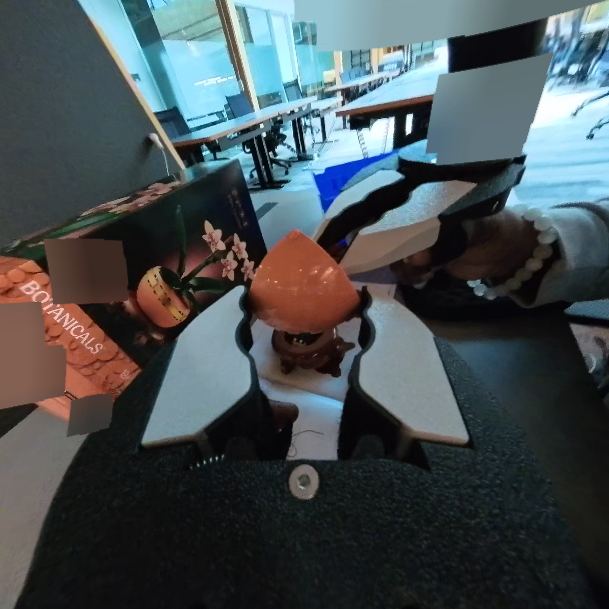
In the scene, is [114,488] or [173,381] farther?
[173,381]

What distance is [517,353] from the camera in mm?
258

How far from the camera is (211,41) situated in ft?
12.60

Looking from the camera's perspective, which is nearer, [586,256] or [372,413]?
[372,413]

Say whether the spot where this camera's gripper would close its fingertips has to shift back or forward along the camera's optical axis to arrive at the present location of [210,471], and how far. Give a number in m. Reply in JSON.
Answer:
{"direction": "back", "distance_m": 0.093}

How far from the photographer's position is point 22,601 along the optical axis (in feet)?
0.13

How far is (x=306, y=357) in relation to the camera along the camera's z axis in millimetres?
273

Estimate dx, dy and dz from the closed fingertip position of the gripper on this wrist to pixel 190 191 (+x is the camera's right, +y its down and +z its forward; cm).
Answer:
(-11.5, -10.6, 11.5)

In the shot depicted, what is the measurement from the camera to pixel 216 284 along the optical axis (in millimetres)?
305

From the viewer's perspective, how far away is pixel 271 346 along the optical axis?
0.973 ft

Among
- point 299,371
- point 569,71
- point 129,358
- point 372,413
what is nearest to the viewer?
point 372,413

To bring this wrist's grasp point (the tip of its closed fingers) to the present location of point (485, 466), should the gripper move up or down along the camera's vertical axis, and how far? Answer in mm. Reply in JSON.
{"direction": "down", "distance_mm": 44}

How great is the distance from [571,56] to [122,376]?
646.9cm

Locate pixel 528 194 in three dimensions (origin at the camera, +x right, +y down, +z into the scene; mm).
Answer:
(1673, -818, 1907)

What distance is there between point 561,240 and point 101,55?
0.51 meters

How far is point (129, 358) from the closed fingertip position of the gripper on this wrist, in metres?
0.18

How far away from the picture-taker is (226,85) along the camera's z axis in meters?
4.09

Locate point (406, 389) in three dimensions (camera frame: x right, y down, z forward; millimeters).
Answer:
(29, 24, 72)

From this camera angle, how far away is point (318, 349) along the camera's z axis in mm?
274

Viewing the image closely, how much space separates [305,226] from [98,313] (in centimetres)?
46.9

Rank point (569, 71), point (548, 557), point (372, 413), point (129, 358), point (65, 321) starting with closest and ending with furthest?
1. point (548, 557)
2. point (372, 413)
3. point (65, 321)
4. point (129, 358)
5. point (569, 71)

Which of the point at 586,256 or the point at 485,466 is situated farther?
the point at 586,256

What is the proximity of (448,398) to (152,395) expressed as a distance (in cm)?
8.2

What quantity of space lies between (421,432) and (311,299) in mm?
64

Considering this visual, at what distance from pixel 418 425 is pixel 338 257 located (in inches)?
3.85

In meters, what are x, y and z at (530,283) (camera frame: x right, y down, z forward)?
(0.186, -0.017, 0.210)

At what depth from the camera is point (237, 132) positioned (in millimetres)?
2471
